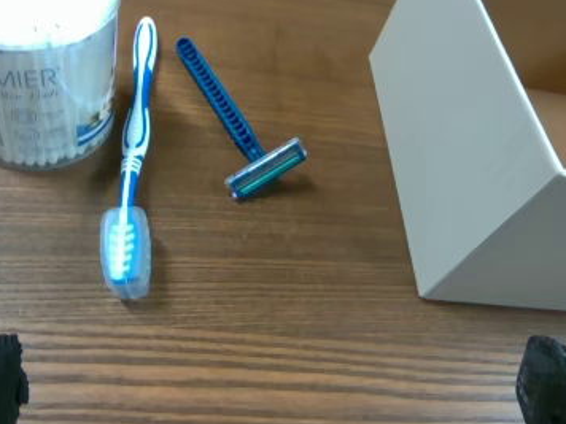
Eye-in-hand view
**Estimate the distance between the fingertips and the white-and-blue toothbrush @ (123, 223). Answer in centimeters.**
I'd put it at 13.4 cm.

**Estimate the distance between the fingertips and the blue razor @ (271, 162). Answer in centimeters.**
I'd put it at 17.2 cm.

